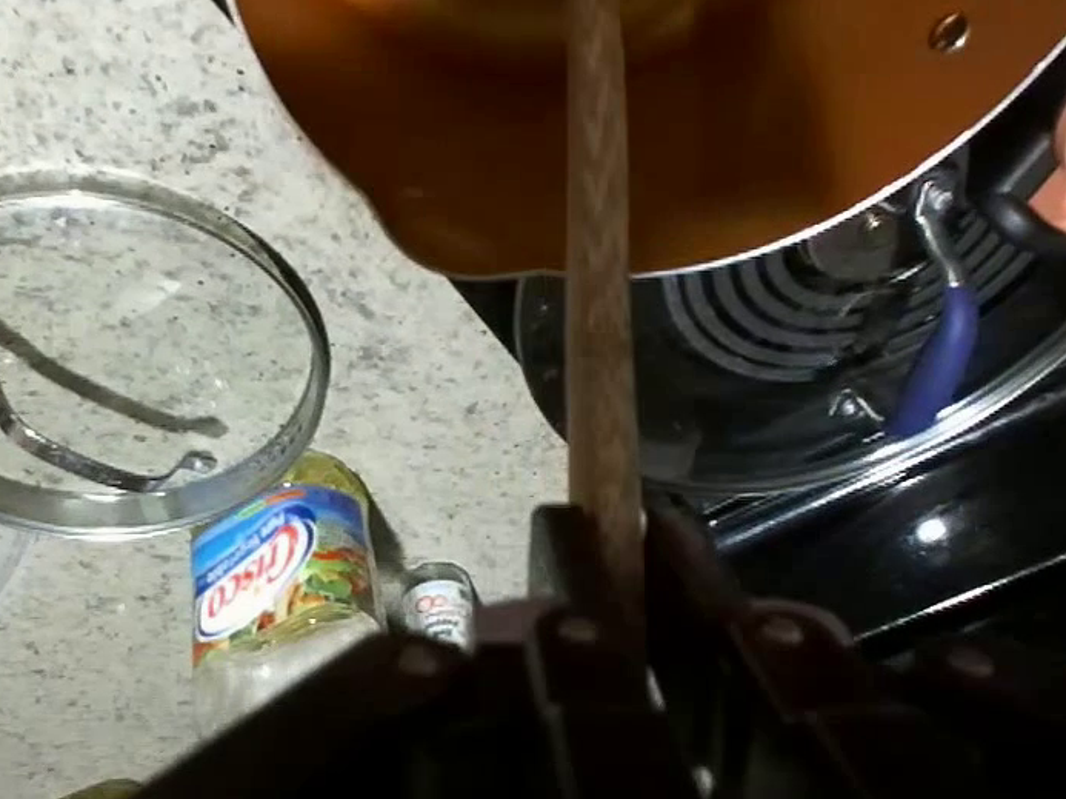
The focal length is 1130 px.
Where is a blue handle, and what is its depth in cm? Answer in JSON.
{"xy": [934, 376], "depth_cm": 44.2}
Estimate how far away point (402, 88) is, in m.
0.36
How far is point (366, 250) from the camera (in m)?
0.54
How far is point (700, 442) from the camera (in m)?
0.59
